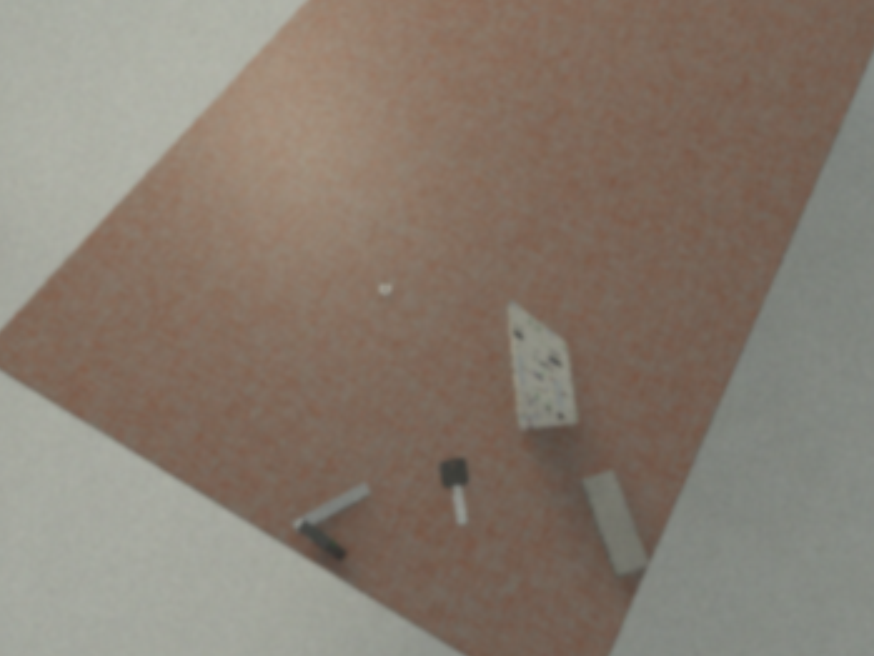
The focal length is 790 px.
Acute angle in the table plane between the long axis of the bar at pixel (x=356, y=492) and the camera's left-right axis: 27 degrees
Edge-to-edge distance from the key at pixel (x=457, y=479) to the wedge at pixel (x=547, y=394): 5.7 cm
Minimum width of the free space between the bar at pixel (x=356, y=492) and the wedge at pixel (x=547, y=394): 14.4 cm
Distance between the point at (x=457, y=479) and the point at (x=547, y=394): 11.3 cm
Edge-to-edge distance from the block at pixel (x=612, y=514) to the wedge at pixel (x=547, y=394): 5.4 cm
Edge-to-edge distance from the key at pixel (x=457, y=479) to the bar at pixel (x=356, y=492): 6.3 cm
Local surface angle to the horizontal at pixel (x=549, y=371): 63 degrees
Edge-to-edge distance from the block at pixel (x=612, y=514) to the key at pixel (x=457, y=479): 9.9 cm
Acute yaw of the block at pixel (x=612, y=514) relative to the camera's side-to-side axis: 75 degrees
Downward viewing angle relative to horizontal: 65 degrees
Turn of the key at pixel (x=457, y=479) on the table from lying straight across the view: 81 degrees
